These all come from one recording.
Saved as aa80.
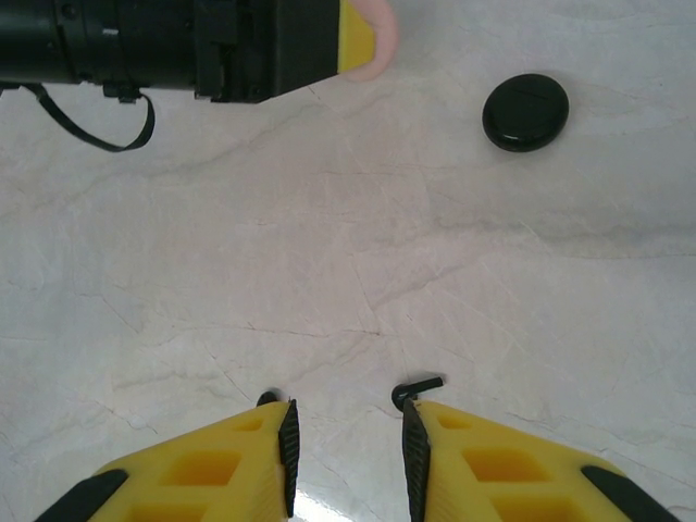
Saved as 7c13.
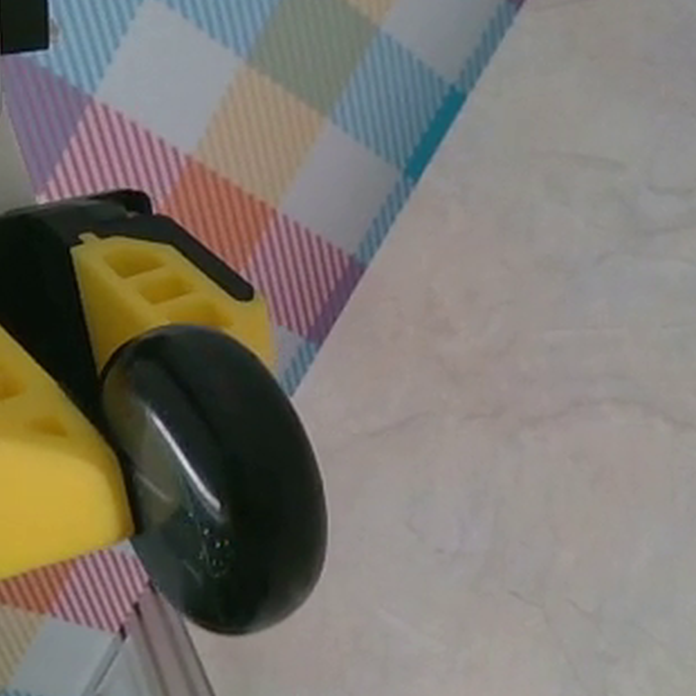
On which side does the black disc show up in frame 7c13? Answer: left
